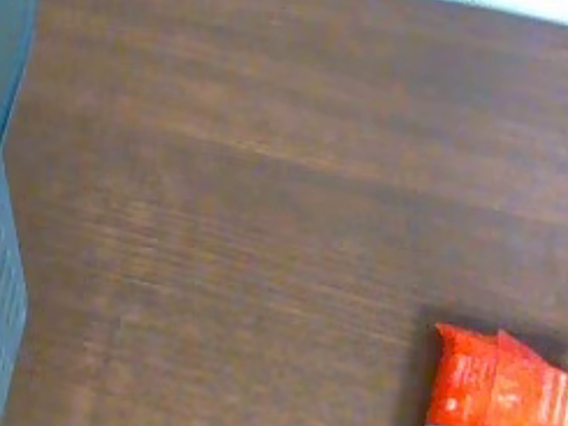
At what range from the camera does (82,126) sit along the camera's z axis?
496mm

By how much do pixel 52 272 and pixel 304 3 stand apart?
26.4 cm

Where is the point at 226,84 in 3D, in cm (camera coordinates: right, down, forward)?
(-4.1, -8.7, 52.3)

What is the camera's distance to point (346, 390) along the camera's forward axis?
1.475ft

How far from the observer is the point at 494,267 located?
0.494 metres

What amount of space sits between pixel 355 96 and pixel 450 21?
0.091m

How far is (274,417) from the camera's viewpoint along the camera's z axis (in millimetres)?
436

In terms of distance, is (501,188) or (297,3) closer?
(501,188)

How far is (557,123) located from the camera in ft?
1.775

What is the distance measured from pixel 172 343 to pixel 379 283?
0.131 metres

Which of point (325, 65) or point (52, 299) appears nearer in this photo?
point (52, 299)

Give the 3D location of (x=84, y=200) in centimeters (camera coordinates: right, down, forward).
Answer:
(-12.9, -0.9, 47.4)

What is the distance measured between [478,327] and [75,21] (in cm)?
33.7

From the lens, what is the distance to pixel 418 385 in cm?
45.7

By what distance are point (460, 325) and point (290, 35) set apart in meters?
0.226

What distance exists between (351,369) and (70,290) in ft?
0.572

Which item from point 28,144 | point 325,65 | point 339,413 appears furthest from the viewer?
point 325,65

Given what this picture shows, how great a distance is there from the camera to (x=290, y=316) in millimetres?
463

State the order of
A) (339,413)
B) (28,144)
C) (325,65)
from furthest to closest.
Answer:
(325,65) → (28,144) → (339,413)

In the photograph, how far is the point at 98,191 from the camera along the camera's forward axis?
479mm

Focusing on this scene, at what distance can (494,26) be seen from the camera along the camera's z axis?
56.8cm

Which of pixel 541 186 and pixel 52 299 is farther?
pixel 541 186

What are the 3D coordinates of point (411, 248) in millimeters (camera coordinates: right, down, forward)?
(75, 23, 492)
